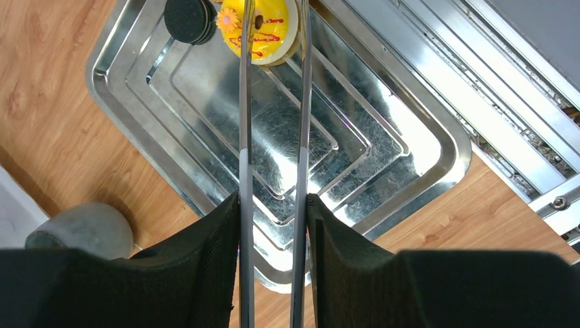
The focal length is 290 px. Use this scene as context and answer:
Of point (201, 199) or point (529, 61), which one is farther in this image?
point (201, 199)

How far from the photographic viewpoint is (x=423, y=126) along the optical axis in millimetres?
251

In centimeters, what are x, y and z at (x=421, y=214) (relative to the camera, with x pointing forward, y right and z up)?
(27.1, 12.4, -4.9)

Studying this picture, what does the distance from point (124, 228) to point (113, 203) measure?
0.05 meters

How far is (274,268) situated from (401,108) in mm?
218

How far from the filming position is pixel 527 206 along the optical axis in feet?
0.80

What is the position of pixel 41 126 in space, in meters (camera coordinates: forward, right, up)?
(0.394, -0.333, 0.049)

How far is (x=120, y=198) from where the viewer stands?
0.38m

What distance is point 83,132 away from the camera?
374 millimetres

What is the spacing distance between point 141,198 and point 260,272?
0.18 meters

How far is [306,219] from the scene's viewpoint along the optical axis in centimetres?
14.1

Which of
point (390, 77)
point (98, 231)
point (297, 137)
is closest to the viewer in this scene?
point (390, 77)

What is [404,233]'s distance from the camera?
0.921 ft

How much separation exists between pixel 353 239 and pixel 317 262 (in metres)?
0.02

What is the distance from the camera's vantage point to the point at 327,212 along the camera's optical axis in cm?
11.5

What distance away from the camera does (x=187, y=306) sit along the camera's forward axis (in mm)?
65

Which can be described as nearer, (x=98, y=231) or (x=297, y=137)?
(x=297, y=137)

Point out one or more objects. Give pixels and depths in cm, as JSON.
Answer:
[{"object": "steel tray", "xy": [368, 157], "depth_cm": 27.2}, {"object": "yellow pastry", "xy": [262, 31], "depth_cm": 24.0}]
